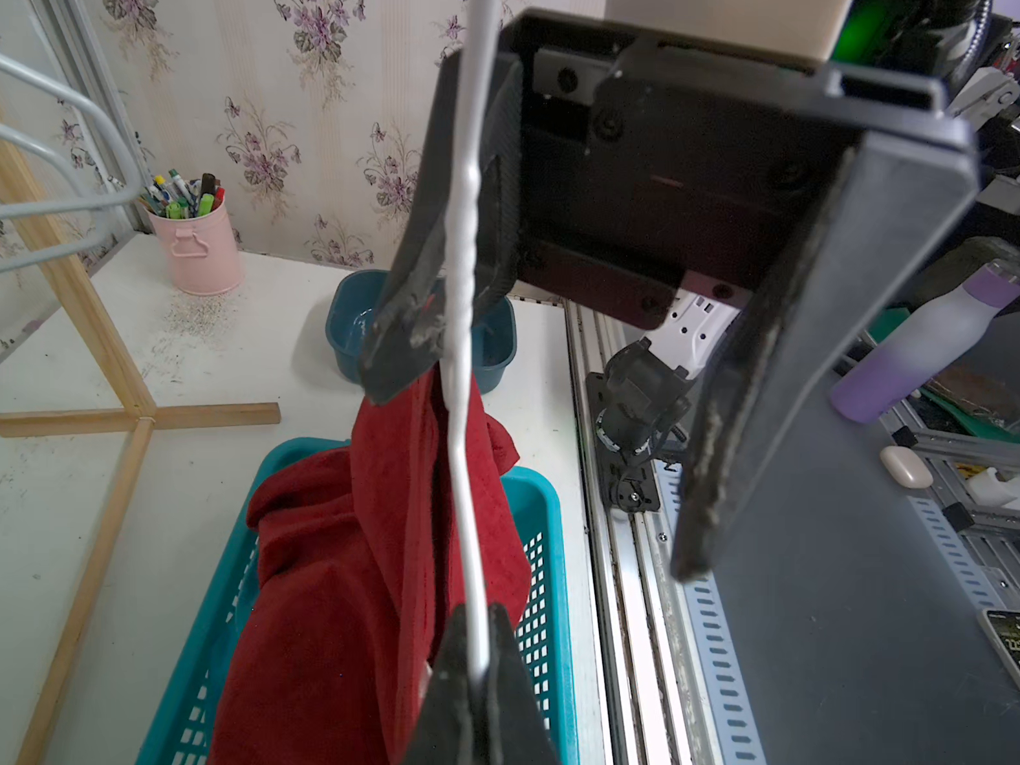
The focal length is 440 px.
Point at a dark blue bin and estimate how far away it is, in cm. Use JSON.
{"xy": [348, 320], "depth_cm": 61.0}
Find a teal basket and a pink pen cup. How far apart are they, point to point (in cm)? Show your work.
Teal basket: pixel (180, 732), depth: about 26.6 cm
Pink pen cup: pixel (198, 242), depth: about 57.3 cm
Difference across the image: about 41.6 cm
Depth difference = 57.3 - 26.6 = 30.7 cm
Total distance = sqrt(difference across the image^2 + depth difference^2) = sqrt(41.6^2 + 30.7^2) = 51.7 cm
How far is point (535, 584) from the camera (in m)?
0.375
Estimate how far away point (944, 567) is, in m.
0.540
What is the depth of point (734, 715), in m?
0.404
